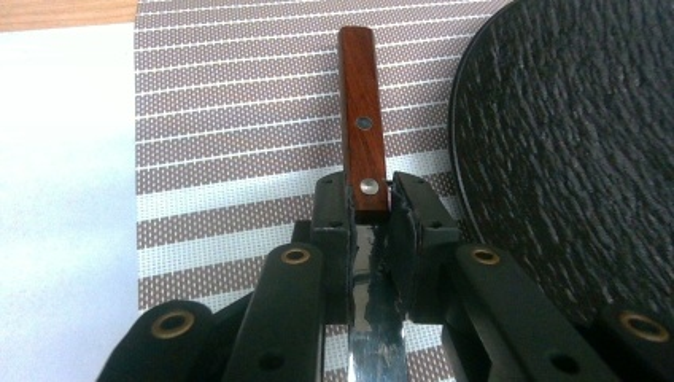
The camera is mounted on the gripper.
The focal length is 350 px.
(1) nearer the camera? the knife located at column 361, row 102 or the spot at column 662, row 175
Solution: the knife located at column 361, row 102
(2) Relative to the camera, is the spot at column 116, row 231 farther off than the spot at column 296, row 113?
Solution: nope
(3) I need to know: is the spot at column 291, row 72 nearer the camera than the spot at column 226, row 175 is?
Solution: nope
